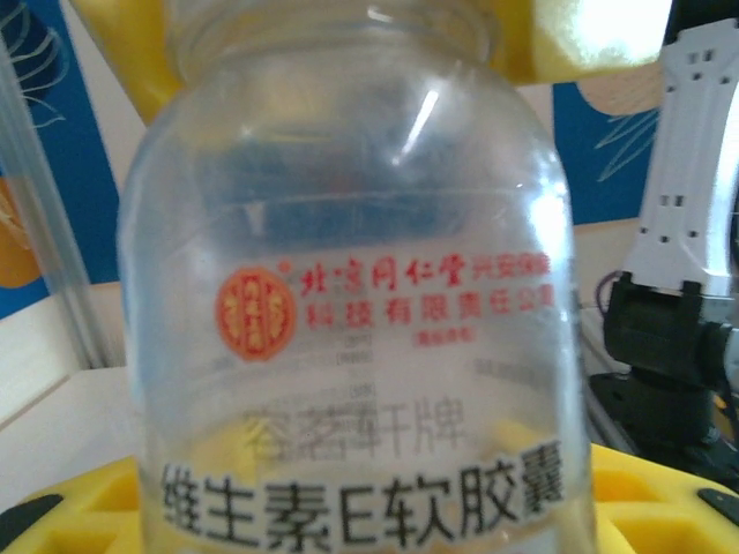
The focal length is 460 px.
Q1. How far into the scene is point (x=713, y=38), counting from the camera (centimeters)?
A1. 32.0 centimeters from the camera.

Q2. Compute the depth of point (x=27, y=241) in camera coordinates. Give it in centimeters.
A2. Close to 69.5 centimeters.

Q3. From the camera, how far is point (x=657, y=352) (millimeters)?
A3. Maybe 341 millimeters.

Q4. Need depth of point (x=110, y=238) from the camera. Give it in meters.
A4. It's 0.729 meters away.

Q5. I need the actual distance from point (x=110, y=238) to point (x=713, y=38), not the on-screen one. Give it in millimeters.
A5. They're about 787 millimeters apart.

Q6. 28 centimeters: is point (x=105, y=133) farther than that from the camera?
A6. Yes

